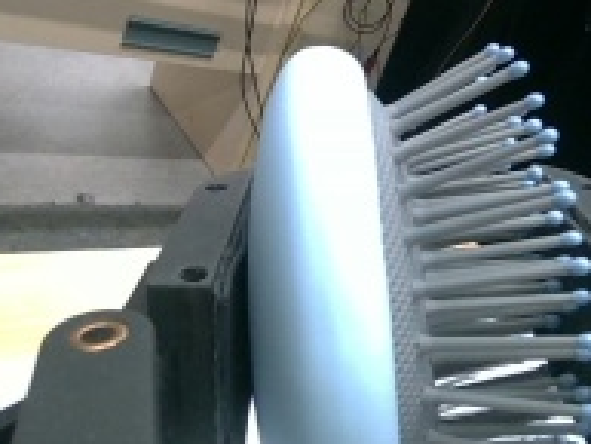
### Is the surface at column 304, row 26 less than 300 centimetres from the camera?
yes

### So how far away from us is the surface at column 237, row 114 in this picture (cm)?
About 164 centimetres.

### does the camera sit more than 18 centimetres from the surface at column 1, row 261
yes

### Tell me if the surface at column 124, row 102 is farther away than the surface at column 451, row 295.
yes

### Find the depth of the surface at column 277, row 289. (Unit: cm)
It's about 8 centimetres away.

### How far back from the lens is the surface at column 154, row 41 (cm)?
About 138 centimetres.

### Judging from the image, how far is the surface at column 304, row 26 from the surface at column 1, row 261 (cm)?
I'd say 125 centimetres.

